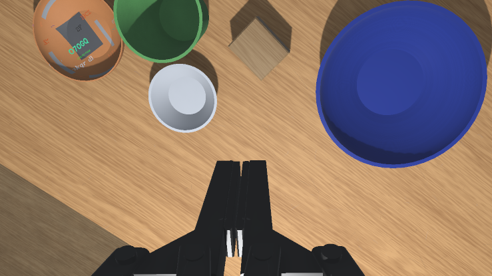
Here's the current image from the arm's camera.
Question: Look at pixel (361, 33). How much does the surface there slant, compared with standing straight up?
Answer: 44°

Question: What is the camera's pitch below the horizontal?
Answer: 71°

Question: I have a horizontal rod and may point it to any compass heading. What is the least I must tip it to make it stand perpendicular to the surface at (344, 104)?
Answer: 51°

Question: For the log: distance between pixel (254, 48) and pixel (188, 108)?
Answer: 11.9 centimeters

